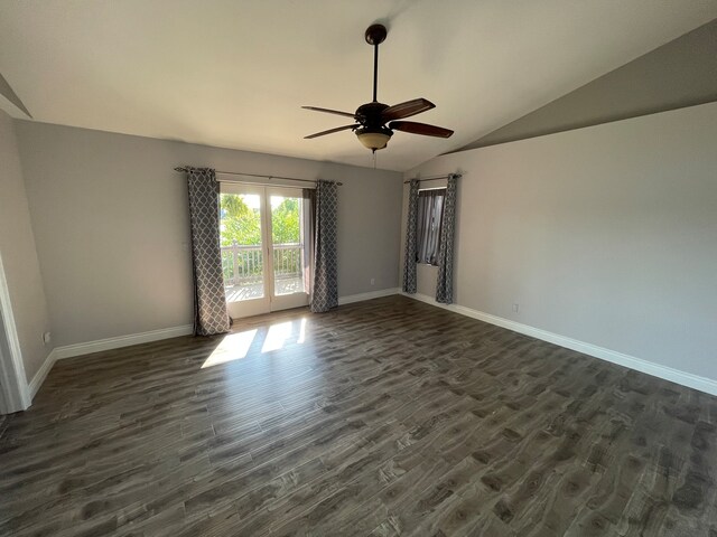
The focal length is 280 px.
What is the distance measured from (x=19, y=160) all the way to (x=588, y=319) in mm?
6372

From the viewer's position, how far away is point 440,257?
492 cm

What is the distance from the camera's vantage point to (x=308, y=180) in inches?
181

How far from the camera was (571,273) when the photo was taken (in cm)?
356

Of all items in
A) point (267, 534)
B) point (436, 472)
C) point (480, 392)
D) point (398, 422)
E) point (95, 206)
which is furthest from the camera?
point (95, 206)

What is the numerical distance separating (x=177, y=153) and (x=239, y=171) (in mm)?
737

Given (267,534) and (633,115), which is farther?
(633,115)

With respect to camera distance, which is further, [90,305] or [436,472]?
[90,305]

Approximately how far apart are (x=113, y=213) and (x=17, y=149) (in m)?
0.87

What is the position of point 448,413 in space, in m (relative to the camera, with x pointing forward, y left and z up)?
(2.35, -0.75, -1.21)

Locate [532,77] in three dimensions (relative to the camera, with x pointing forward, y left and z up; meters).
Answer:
(3.13, -1.93, 2.12)

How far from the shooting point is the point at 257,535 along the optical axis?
142 centimetres

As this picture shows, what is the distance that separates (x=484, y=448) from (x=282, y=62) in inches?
138

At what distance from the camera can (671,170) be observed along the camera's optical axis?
2.80 m

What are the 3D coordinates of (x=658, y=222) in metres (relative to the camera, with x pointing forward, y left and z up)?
(2.91, -3.09, 0.48)

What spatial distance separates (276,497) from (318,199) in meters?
3.86

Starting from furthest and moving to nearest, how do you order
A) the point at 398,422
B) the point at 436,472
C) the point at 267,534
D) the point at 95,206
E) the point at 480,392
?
1. the point at 95,206
2. the point at 480,392
3. the point at 398,422
4. the point at 436,472
5. the point at 267,534

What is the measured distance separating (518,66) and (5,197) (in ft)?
16.2

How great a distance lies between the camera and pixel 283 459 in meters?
1.88

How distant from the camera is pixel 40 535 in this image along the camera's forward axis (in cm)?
141

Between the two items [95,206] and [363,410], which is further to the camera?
[95,206]

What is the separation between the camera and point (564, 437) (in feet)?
6.89

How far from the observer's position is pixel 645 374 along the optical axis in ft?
9.93
